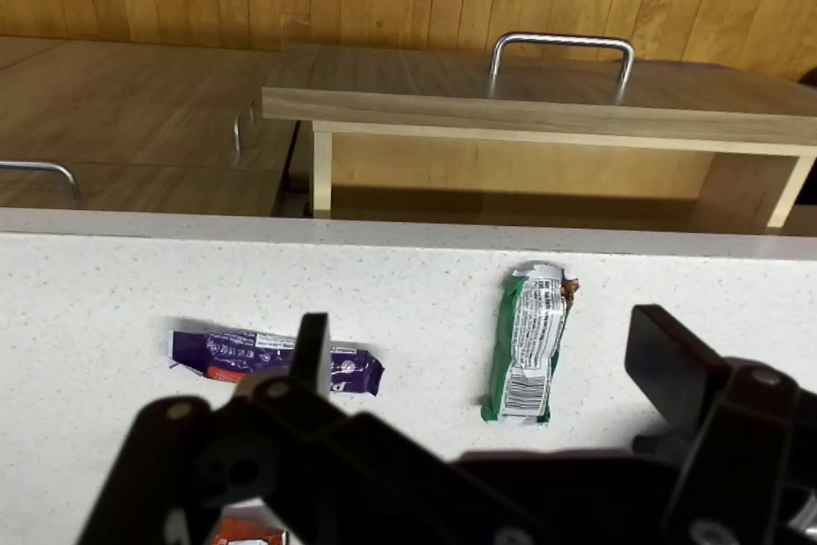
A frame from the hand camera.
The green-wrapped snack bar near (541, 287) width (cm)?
I'd put it at 4.3 centimeters.
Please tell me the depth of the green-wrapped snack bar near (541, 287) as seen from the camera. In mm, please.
368 millimeters from the camera.
